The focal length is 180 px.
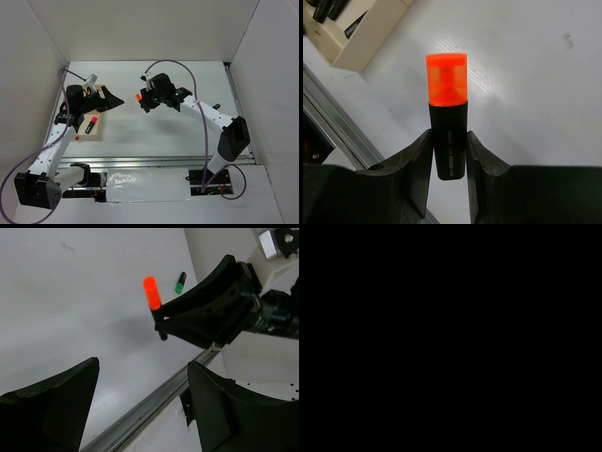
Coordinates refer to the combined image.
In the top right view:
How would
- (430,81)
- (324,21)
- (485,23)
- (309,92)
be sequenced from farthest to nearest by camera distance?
(309,92), (324,21), (485,23), (430,81)

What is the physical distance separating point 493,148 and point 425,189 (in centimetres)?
23.0

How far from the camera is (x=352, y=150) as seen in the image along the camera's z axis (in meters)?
0.40

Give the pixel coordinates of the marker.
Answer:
(447, 117)

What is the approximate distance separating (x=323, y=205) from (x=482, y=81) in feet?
1.00

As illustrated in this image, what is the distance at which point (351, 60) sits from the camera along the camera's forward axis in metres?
0.34

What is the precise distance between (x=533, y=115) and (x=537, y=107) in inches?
0.55

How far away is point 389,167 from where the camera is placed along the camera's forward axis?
75 millimetres

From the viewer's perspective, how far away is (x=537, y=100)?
297 mm

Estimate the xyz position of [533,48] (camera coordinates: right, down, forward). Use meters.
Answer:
(0.125, -0.102, 0.296)

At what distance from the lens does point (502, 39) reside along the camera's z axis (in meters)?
0.31

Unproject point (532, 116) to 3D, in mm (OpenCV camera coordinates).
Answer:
(125, 9, 299)

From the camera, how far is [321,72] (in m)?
0.42

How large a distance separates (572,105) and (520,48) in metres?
0.12

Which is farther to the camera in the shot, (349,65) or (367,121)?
(367,121)

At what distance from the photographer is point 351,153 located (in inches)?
15.89

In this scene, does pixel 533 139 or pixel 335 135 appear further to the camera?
pixel 335 135

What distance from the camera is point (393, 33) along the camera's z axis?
363 millimetres
